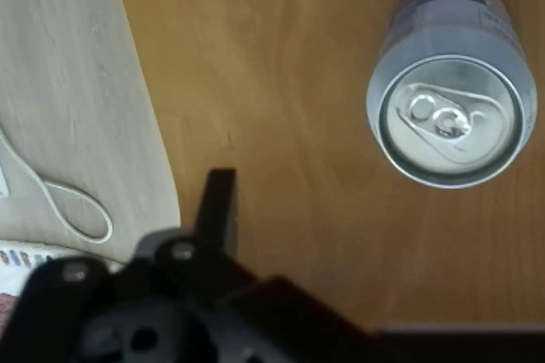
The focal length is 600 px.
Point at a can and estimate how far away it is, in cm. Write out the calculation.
Pixel: (451, 93)
Endpoints: (368, 116), (524, 56)
Apparent size = sqrt((524 - 368)^2 + (116 - 56)^2) = 167 px
Physical size: about 6.8 cm
Distance from the camera = focal length * physical size / apparent size = 600 * 6.8 / 167 = 24.4 cm
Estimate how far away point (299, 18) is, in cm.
34.2
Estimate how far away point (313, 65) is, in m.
0.354
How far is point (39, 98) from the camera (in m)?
1.020
